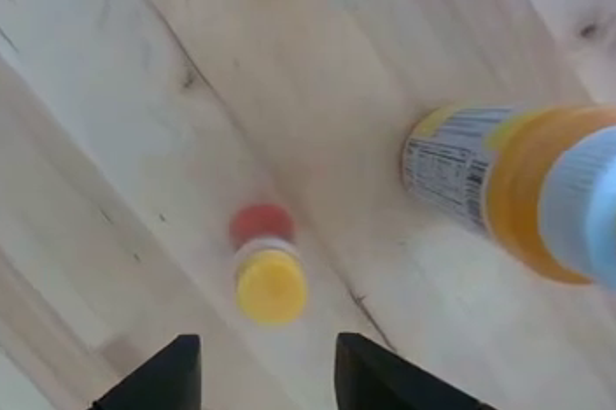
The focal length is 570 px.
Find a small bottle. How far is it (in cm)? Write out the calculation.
Location: (277, 270)
Edges: (237, 268), (298, 261)
Size in pixels = √((298 - 237)² + (268 - 261)²) = 61 px
Physical size ≈ 1.4 cm
Depth = focal length × physical size / size in pixels = 570 × 1.4 / 61 = 13.1 cm
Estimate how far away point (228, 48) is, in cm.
17.1
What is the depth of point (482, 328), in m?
0.193
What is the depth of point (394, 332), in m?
0.195
